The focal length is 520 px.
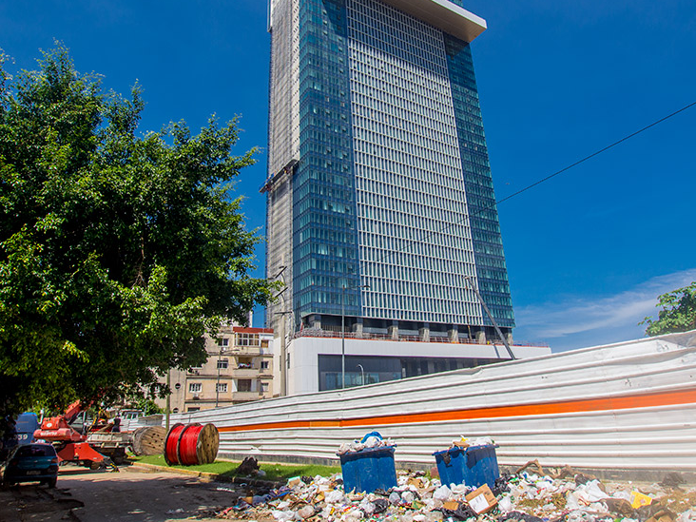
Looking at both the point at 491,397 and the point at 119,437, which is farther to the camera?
the point at 119,437

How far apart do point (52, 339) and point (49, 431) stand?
1044 inches

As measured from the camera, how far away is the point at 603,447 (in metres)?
9.96

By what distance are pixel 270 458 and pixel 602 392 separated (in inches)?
643

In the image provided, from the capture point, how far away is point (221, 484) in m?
18.2

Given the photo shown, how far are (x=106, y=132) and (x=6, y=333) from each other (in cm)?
609

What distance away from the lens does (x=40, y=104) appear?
1304 cm

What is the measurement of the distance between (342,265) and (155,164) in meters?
66.6

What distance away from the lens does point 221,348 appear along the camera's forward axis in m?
66.2

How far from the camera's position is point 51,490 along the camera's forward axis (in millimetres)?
18737

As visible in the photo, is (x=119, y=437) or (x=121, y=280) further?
(x=119, y=437)

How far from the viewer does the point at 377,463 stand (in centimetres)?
1108

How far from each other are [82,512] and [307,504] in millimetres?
5906

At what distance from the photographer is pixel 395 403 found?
15.5 meters

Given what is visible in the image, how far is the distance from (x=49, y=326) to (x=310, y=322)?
6653cm

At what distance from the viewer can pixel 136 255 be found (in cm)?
1216

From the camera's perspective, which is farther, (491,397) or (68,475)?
(68,475)

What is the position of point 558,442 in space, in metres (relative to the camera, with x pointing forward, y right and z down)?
(10.80, 4.35, 3.70)

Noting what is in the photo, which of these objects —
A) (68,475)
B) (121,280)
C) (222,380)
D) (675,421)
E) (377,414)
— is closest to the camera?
(675,421)

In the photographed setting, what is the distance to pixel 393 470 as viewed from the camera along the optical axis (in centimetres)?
1118

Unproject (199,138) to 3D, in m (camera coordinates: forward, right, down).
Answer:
(13.03, -3.70, -3.10)

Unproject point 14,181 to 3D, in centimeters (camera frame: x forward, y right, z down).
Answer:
(1013, -632, -155)

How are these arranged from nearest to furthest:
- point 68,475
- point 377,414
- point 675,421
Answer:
point 675,421, point 377,414, point 68,475
